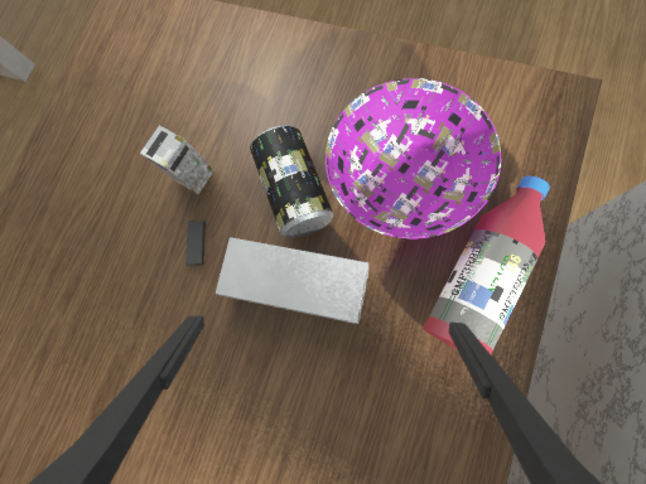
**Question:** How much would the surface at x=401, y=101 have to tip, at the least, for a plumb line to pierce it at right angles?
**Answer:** 59 degrees.

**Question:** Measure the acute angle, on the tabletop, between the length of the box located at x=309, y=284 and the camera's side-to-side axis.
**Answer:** 12 degrees.

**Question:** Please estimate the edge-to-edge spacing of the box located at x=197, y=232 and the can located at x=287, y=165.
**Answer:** 93 millimetres.

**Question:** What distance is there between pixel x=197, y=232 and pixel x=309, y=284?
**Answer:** 172 millimetres.

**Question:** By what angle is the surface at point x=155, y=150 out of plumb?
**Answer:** 90 degrees.

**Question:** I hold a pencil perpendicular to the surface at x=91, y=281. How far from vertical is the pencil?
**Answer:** 0 degrees.

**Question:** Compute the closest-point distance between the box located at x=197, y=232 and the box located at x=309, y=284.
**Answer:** 43 millimetres.

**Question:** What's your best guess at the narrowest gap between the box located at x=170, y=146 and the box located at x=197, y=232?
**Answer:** 38 millimetres.

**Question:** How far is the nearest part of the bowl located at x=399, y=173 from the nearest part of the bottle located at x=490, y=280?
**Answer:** 15 millimetres.

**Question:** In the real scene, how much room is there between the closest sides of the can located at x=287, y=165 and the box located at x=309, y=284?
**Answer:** 15 millimetres.

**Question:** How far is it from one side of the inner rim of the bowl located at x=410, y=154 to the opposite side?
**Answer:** 182 millimetres.

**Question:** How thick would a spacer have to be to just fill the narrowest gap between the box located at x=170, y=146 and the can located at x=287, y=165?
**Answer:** 60 millimetres.

